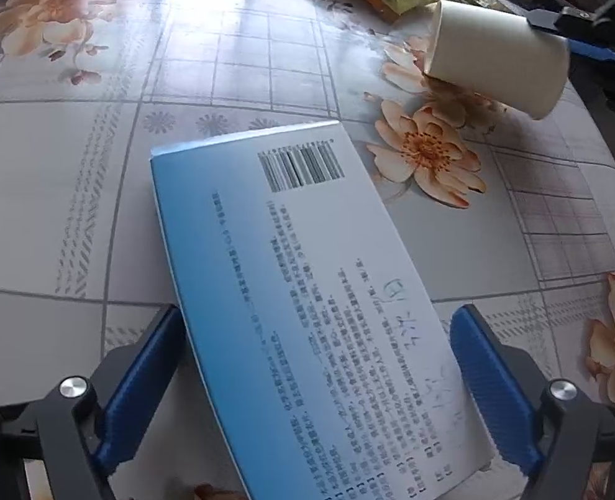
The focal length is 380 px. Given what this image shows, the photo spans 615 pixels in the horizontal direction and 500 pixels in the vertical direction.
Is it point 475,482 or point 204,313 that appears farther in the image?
point 475,482

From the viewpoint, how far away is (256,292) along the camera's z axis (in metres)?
0.11

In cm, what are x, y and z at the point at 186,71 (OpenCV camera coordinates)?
(-6.2, -9.0, 17.3)

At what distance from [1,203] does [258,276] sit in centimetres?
11.3

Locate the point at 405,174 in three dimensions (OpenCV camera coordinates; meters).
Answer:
(0.048, -0.036, 0.181)

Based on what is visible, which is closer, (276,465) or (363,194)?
(276,465)

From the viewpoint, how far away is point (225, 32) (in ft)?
0.64

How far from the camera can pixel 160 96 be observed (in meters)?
0.16

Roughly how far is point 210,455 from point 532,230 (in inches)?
7.58

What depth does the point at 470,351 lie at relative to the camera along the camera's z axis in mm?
101

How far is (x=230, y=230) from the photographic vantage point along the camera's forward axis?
0.11 metres

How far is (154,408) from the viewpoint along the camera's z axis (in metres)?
0.09

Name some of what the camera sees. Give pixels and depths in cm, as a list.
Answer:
- white paper cup (492, 60): 19.5 cm
- flowered table (2, 180): 12.3 cm

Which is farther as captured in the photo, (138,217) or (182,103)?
(182,103)

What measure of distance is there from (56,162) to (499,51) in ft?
0.81

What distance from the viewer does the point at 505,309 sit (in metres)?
0.16

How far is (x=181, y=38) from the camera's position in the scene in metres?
0.18

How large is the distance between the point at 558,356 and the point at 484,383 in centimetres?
10.4
